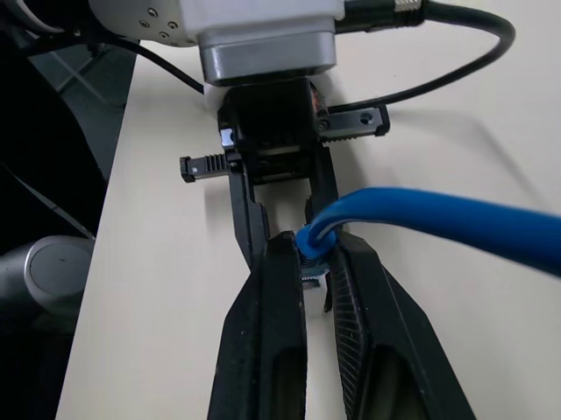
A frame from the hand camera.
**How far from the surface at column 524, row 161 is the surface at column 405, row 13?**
0.137 meters

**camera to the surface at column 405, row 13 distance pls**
0.111 meters

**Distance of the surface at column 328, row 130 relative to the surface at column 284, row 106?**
0.022 meters

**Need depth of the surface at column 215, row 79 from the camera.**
0.095 meters

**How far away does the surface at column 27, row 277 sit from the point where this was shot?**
0.305 meters

